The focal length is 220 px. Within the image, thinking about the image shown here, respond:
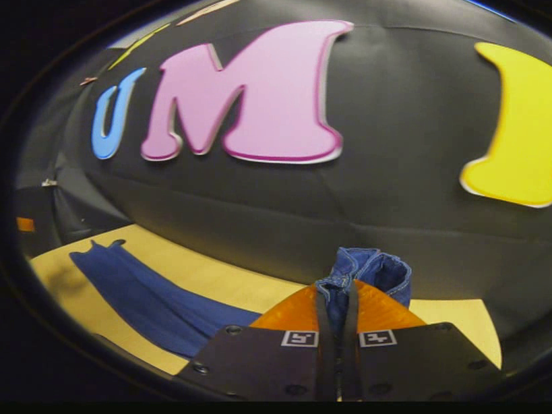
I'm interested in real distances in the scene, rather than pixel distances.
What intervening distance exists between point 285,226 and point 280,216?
1.07 inches

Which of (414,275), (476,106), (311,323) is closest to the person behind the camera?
(311,323)

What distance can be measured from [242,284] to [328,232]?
0.29 m

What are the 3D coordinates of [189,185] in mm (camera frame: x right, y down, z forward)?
(-224, -59, 514)

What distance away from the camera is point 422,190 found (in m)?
0.29

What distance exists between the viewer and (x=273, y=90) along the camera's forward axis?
12.59 inches

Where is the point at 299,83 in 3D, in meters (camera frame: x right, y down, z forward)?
(0.025, -0.225, 0.296)

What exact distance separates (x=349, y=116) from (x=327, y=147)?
0.07 m

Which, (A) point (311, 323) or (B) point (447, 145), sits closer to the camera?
(A) point (311, 323)

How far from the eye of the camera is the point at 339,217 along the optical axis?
37.8 cm

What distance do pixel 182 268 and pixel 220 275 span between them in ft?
0.45

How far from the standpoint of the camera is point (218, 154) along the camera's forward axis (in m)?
0.43

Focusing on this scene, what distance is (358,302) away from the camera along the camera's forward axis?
99 mm

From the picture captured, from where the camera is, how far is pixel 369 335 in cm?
6.6

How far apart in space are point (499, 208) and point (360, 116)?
0.32 m

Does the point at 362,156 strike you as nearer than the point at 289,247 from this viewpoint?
Yes

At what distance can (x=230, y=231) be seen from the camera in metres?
0.52

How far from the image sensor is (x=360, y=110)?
0.28m

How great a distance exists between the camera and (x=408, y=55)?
0.21 m

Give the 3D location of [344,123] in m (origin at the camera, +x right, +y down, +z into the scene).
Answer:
(0.101, -0.150, 0.303)

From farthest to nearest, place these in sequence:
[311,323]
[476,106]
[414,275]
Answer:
[414,275] > [476,106] > [311,323]

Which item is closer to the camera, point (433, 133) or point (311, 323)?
point (311, 323)

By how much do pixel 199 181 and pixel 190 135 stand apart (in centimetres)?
12.2
